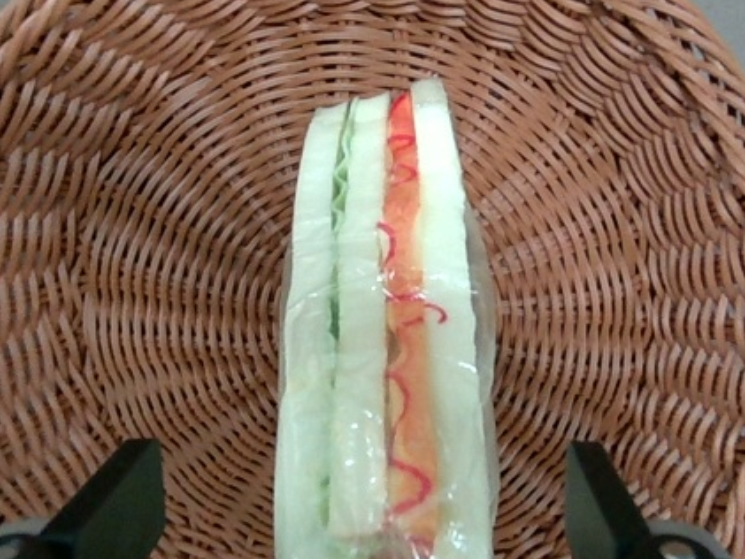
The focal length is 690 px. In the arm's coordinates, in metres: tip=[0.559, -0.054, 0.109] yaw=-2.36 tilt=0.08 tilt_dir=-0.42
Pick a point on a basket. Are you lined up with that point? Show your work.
Basket: pixel (94, 232)
Going straight down, the gripper lands at: (369, 451)
Error right in the image ≈ -0.114 m
Error up in the image ≈ 0.044 m
Image right, in the arm's axes = (cos(yaw), sin(yaw)) = (cos(-2.36), sin(-2.36)) = (-0.710, -0.704)
Image up, in the arm's axes = (-sin(yaw), cos(yaw)) = (0.704, -0.710)
Move = error right × image right + error up × image up = -0.114 × (-0.710, -0.704) + 0.044 × (0.704, -0.710) = (0.112, 0.049) m
New position = tip + move = (0.559, -0.054) + (0.112, 0.049) = (0.671, -0.005) m
Length of the move = √(0.112² + 0.049²) = 0.122 m
Lined up (within 0.02 m)? 0.122 ≥ 0.02, so no
